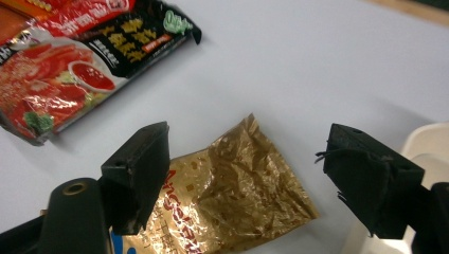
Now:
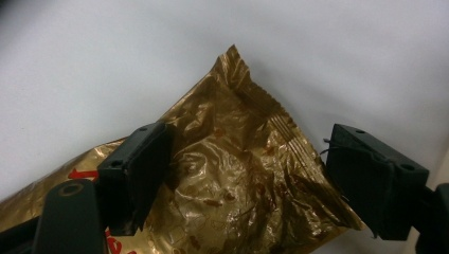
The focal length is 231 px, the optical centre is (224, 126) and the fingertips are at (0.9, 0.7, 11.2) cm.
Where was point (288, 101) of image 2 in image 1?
[281, 147]
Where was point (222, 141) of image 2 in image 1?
[241, 163]
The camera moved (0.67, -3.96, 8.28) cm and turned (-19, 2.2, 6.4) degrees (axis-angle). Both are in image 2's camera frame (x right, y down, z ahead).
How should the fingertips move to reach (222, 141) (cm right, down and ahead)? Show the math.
Match in image 1: (241, 163)
Lens distortion: small
Without the rotation = (241, 163) rotated by (19, -2.2, -6.4) degrees = (232, 84)
Parallax in y = 84 − 141 = -57 px
Pixels from centre = 84 − 126 = -42 px
Depth = (focal length × move down − pixels from centre × move ahead) / parallax = (231 × (-3.96) − (-42) × 8.28) / (-57) = (-914.76 − (-347.76)) / (-57) = -567 / (-57) = 9.9 cm
Right of the camera = (x − centre x) × depth / focal length = (222 − 224) × 9.9 / 231 = -0.1 cm
Down from the camera = (y − centre y) × depth / focal length = (141 − 126) × 9.9 / 231 = 0.6 cm
Offset = (right, down, depth) − fingertips = (-0.1, 0.6, 9.9) − (0.9, 0.7, 11.2) = (-1.0, -0.1, -1.3) cm
Between the fingers? yes
